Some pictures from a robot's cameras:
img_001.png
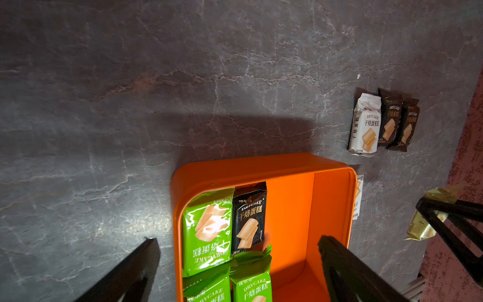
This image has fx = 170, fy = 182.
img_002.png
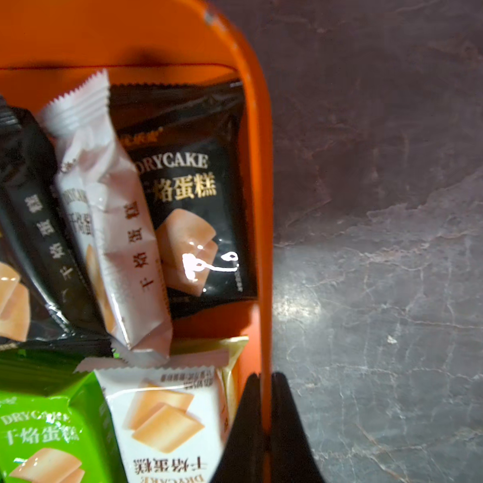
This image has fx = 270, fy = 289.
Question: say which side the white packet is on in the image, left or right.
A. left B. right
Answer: A

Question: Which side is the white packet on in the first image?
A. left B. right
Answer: B

